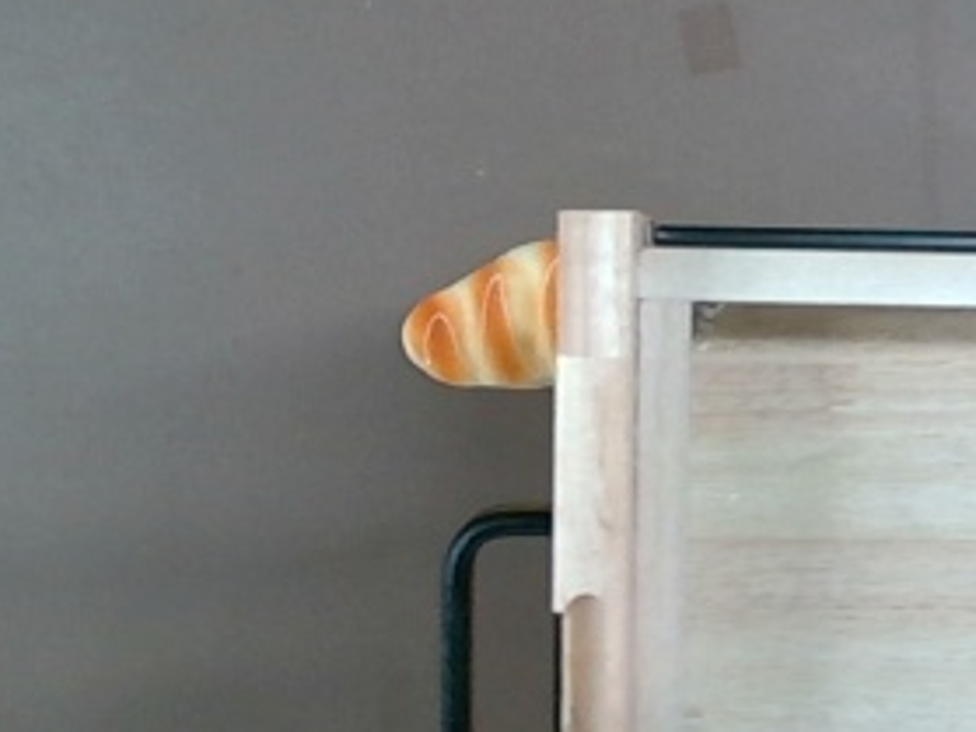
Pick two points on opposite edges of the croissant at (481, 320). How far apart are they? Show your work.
True span ≈ 5.1 cm
Opposite edges: (481, 267), (481, 387)
Apparent span = 387 - 267 = 120 px
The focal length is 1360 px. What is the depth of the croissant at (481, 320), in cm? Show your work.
Depth = focal length × true span / apparent span = 1360 × 5.1 / 120 = 57.8 cm
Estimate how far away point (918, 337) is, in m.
0.401
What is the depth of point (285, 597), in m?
0.622
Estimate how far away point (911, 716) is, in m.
0.409
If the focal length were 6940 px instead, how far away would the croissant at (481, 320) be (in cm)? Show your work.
Depth = focal length × true span / apparent span = 6940 × 5.1 / 120 = 294.9 cm
